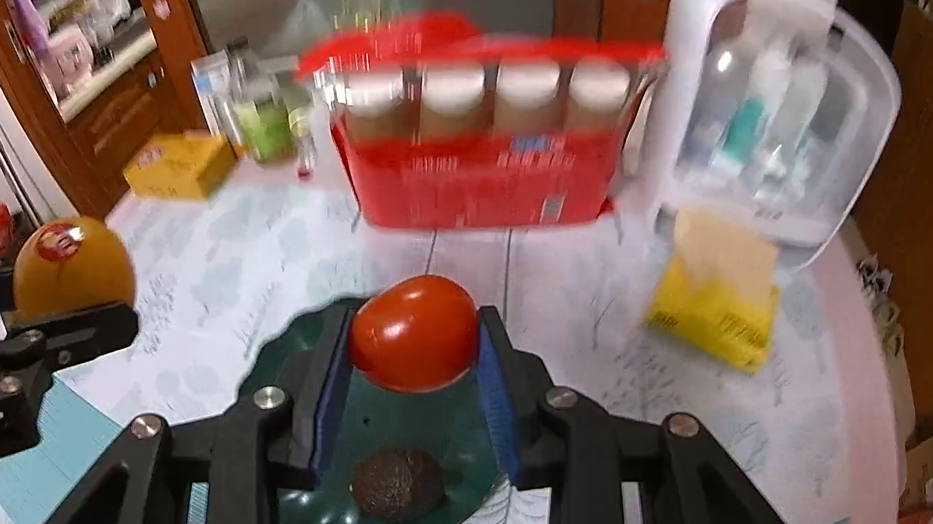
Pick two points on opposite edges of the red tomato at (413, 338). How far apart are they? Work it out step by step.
Real size ≈ 3.3 cm
Endpoints: (413, 277), (413, 393)
Apparent size = 393 − 277 = 116 px
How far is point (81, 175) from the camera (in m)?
1.045
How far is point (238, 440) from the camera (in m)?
0.063
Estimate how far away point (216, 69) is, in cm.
59.5
